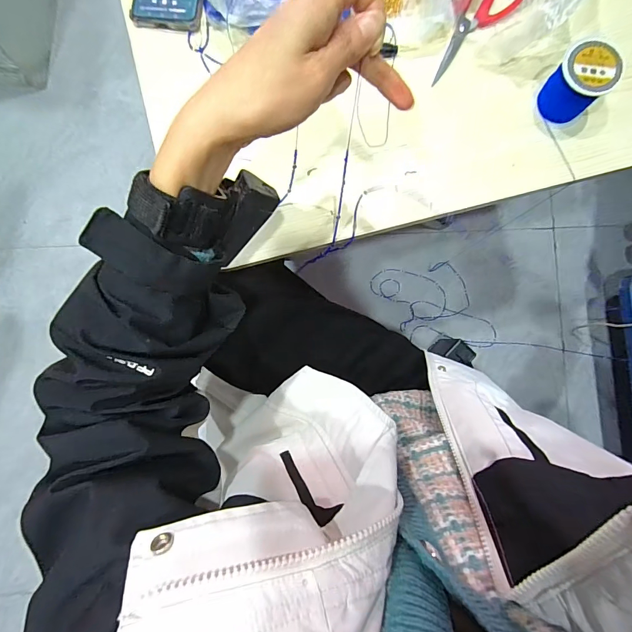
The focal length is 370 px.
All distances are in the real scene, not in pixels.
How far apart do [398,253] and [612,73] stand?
538 millimetres

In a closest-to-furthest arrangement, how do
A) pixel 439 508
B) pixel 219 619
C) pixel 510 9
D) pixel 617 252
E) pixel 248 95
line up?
pixel 219 619 < pixel 248 95 < pixel 439 508 < pixel 510 9 < pixel 617 252

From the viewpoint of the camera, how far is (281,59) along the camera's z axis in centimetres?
18.8

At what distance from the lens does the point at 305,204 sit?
39.8cm

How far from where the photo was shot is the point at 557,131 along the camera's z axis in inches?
15.78

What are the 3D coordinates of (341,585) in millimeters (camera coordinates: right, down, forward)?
(12, 130, 177)

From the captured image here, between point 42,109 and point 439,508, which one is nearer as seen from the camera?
point 439,508

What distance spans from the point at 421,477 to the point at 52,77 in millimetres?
1176

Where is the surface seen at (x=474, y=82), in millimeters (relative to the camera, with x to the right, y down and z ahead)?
(173, -255, 407)

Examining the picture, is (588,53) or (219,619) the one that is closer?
(219,619)

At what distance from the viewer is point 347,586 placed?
0.18 metres

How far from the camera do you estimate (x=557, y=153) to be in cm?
39.5

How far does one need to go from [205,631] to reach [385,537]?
96mm

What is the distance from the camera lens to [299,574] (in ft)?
0.59

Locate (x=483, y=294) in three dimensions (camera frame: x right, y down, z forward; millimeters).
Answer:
(395, -52, 874)

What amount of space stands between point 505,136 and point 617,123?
118mm

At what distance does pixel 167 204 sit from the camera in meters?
0.21

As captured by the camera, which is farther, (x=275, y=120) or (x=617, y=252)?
(x=617, y=252)

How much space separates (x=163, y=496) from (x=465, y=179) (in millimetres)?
403

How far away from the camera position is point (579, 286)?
87.7 cm

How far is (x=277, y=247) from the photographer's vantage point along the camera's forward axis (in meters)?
0.39

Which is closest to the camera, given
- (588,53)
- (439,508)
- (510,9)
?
(439,508)

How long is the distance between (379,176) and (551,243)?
0.69 meters
